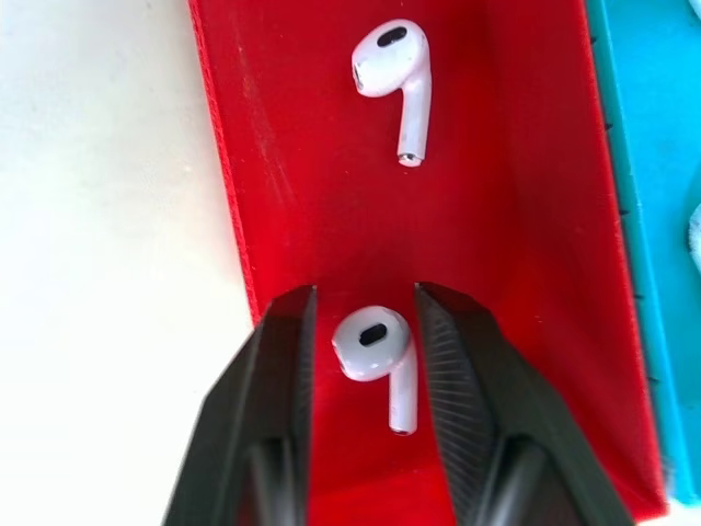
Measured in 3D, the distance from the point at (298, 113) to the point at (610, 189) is 7.7 cm.
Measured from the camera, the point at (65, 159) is 12.1 cm away.
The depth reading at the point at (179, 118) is 12.2 cm.
